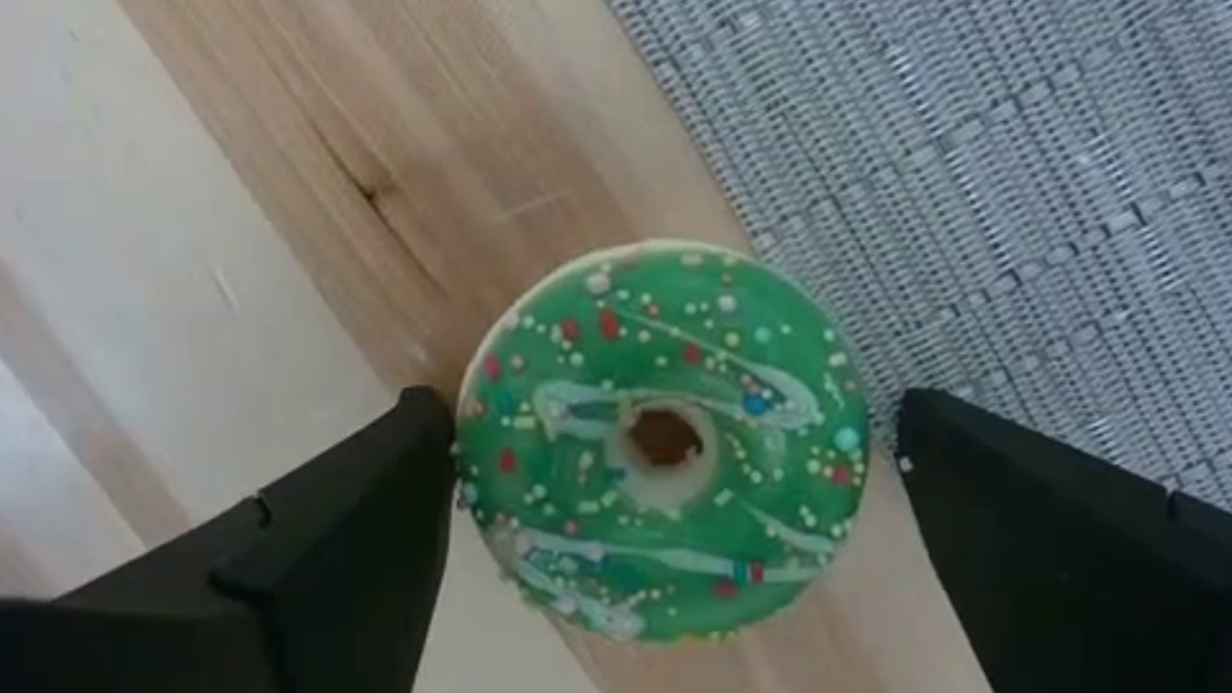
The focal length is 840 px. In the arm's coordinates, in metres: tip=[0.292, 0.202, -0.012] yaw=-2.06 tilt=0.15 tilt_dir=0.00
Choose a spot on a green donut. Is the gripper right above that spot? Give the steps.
Green donut: pixel (666, 440)
Spot straight below the gripper: (684, 418)
Gap right in the picture: about -0.002 m
Gap up in the picture: about 0.002 m
Picture right, in the arm's axes = (cos(yaw), sin(yaw)) = (cos(-2.06), sin(-2.06)) = (-0.470, -0.883)
Picture up, in the arm's axes = (-sin(yaw), cos(yaw)) = (0.883, -0.470)
Move = gap right * picture right + gap up * picture up = -0.002 * (-0.470, -0.883) + 0.002 * (0.883, -0.470) = (0.003, 0.001) m
New position = tip + move = (0.292, 0.202) + (0.003, 0.001) = (0.295, 0.203) m
Distance to move = sqrt(0.003^2 + 0.001^2) = 0.003 m
Lined up (within 0.02 m)? 0.003 < 0.02, so yes
